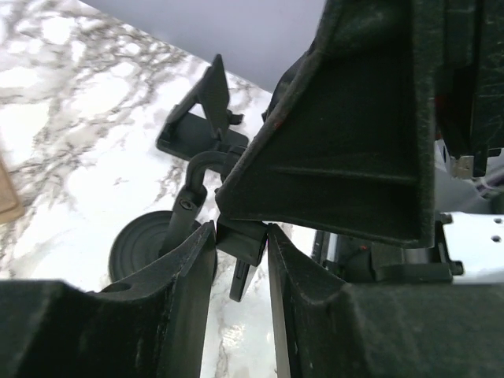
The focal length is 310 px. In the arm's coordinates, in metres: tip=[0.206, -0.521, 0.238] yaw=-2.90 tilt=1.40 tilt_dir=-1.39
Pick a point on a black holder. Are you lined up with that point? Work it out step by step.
Black holder: at (187, 134)
Spot straight below the gripper: (240, 231)
Gap right in the picture ≈ -0.018 m
Gap up in the picture ≈ 0.212 m
Picture right, in the arm's axes = (cos(yaw), sin(yaw)) = (cos(-2.90), sin(-2.90)) = (-0.971, -0.239)
Picture up, in the arm's axes = (-sin(yaw), cos(yaw)) = (0.239, -0.971)
Move = gap right × picture right + gap up × picture up = -0.018 × (-0.971, -0.239) + 0.212 × (0.239, -0.971) = (0.068, -0.202) m
Target = tip + move = (0.206, -0.521) + (0.068, -0.202) = (0.274, -0.723) m
Length of the move = √(0.068² + (-0.202)²) = 0.213 m
Lined up (within 0.02 m)? 0.213 ≥ 0.02, so no
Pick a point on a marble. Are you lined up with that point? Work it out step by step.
Marble: at (91, 87)
Spot straight below the gripper: (240, 231)
Gap right in the picture ≈ -0.148 m
Gap up in the picture ≈ 0.263 m
Picture right, in the arm's axes = (cos(yaw), sin(yaw)) = (cos(-2.90), sin(-2.90)) = (-0.971, -0.239)
Picture up, in the arm's axes = (-sin(yaw), cos(yaw)) = (0.239, -0.971)
Move = gap right × picture right + gap up × picture up = -0.148 × (-0.971, -0.239) + 0.263 × (0.239, -0.971) = (0.207, -0.220) m
Target = tip + move = (0.206, -0.521) + (0.207, -0.220) = (0.413, -0.741) m
Length of the move = √(0.207² + (-0.220)²) = 0.302 m
Lined up (within 0.02 m)? 0.302 ≥ 0.02, so no
